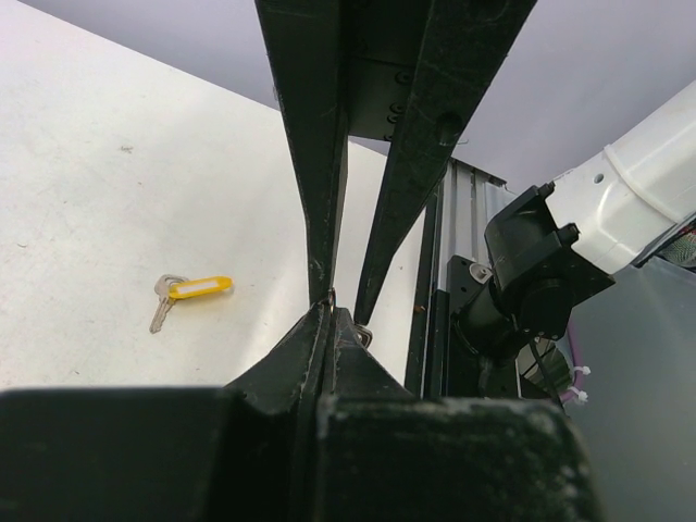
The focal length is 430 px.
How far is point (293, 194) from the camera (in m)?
0.456
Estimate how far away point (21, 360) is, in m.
0.266
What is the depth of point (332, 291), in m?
0.158
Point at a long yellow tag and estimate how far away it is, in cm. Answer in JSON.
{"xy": [199, 287], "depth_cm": 32.8}
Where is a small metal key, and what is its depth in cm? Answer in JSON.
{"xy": [168, 280], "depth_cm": 33.9}
